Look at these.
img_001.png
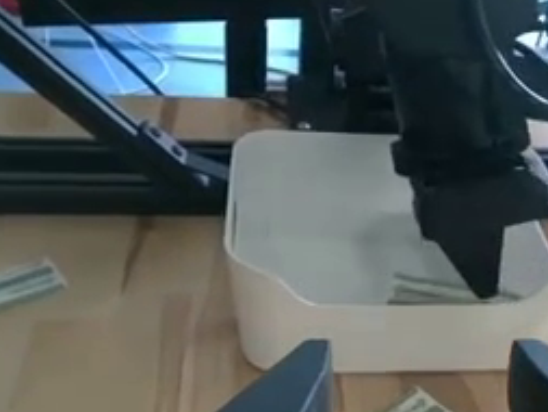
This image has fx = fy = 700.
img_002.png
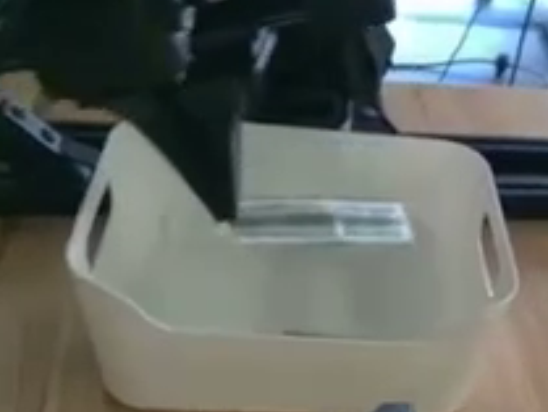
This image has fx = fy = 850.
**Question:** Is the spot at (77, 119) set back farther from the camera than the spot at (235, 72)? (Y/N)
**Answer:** Y

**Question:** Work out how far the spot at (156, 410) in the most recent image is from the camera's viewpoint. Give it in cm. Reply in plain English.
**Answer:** The spot at (156, 410) in the most recent image sits about 41 cm away.

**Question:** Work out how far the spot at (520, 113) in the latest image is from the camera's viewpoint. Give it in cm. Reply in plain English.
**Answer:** I'd estimate 66 cm.

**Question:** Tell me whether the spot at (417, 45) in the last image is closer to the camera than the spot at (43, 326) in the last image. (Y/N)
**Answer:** N

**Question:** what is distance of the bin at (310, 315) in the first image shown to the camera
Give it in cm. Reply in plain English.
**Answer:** About 35 cm.

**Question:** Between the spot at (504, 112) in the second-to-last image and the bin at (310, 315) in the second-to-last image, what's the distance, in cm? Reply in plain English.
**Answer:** Around 14 cm, point to point.

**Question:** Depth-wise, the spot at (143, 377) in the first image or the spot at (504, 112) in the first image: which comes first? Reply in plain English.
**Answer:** The spot at (504, 112) in the first image sits closer.

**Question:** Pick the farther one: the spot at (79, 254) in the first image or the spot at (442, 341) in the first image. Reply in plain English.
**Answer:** The spot at (79, 254) in the first image is deeper.

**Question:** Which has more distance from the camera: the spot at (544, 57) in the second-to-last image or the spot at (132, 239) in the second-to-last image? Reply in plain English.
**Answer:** The spot at (132, 239) in the second-to-last image is more distant.

